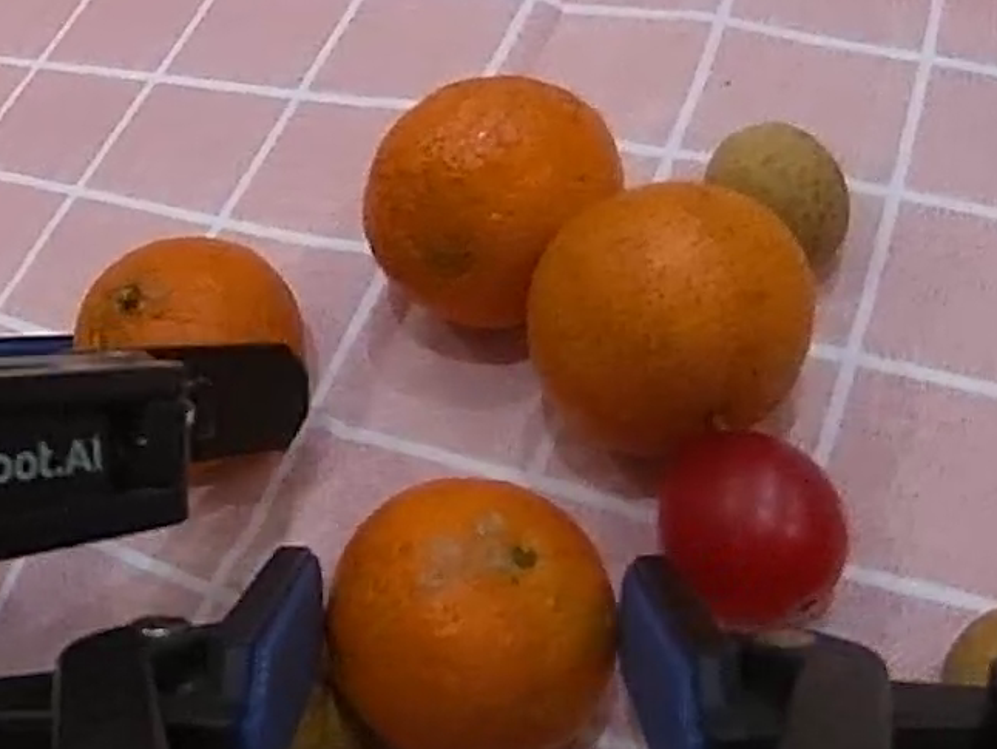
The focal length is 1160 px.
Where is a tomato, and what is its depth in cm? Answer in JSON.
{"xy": [752, 524], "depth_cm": 16.3}
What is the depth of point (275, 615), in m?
0.123
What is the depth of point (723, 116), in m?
0.234
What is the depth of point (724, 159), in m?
0.204
